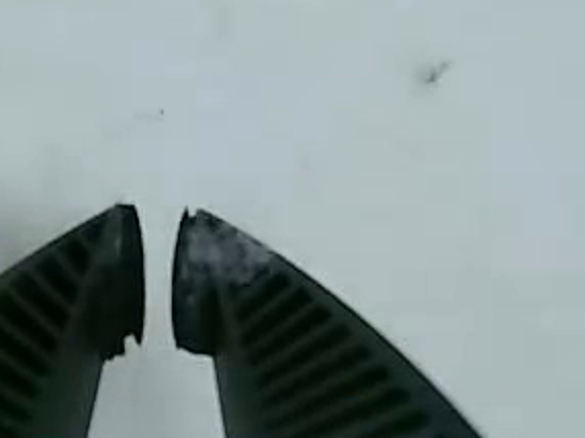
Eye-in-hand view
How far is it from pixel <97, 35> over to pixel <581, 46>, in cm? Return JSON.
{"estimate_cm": 10.1}
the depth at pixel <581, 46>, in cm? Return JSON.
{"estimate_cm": 19.3}
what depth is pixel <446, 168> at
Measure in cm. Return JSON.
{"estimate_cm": 18.1}
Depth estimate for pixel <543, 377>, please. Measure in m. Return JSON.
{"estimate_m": 0.194}
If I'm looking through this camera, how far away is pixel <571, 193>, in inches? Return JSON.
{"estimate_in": 7.7}
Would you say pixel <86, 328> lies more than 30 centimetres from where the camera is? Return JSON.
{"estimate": false}
